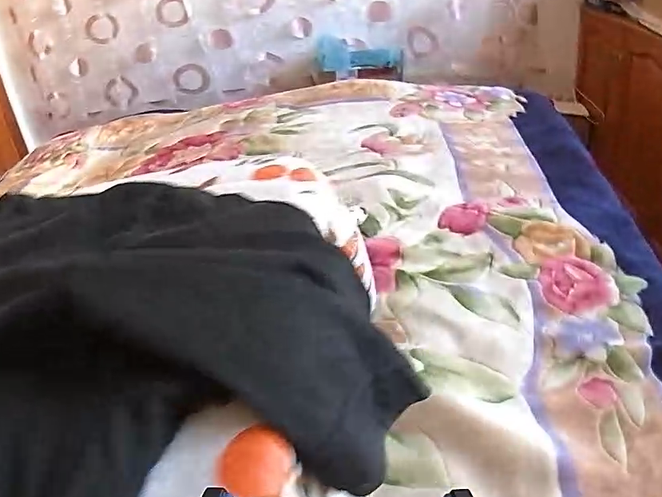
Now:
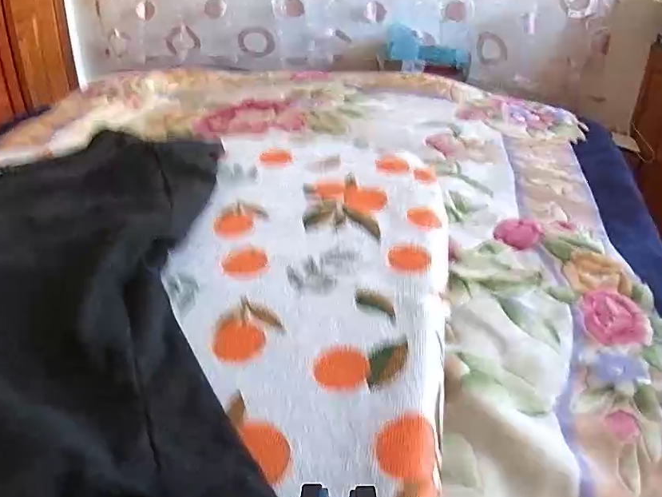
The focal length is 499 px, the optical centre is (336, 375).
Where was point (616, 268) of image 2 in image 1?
[571, 233]
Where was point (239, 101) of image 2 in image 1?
[176, 140]
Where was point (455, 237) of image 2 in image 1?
[397, 235]
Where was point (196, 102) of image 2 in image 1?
[135, 149]
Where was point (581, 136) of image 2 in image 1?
[520, 108]
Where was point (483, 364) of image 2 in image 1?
[439, 358]
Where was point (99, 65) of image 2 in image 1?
[44, 129]
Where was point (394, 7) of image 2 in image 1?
[319, 20]
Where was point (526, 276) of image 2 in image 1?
[477, 259]
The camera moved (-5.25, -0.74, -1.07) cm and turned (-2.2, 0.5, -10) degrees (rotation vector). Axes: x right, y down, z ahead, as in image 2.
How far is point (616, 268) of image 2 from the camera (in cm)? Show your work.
Match in image 1: (571, 233)
Lens distortion: too large to triangulate
Depth ~ 63.2 cm
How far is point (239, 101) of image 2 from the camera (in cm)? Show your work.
Match in image 1: (176, 140)
Lens distortion: too large to triangulate
Depth ~ 99.2 cm
